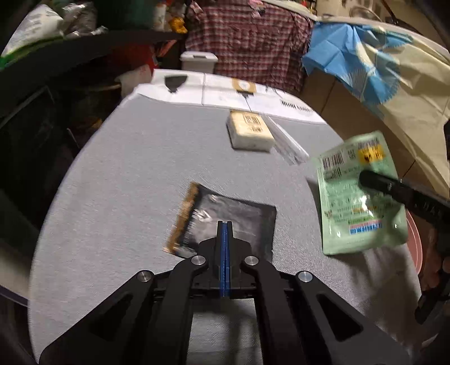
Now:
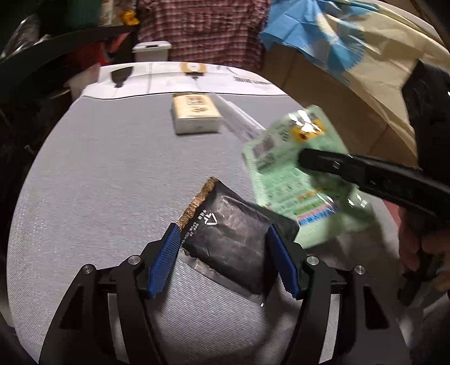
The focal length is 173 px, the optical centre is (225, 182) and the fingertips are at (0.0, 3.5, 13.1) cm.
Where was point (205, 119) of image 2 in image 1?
[260, 139]
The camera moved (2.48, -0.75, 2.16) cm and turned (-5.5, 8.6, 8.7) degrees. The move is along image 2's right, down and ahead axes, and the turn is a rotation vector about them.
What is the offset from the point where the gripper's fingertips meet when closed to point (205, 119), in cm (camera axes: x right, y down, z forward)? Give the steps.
Match in image 1: (260, 139)
Lens distortion: too large to triangulate
Depth: about 18.8 cm
Right of the camera: about -2.3 cm
Down from the camera: about -7.2 cm
From the fingertips = (right, down, depth) - fingertips = (-2.3, -7.2, 18.8) - (0.0, 3.5, 13.1) = (-2.3, -10.7, 5.7) cm
Would the fingertips close on that exact spot? no
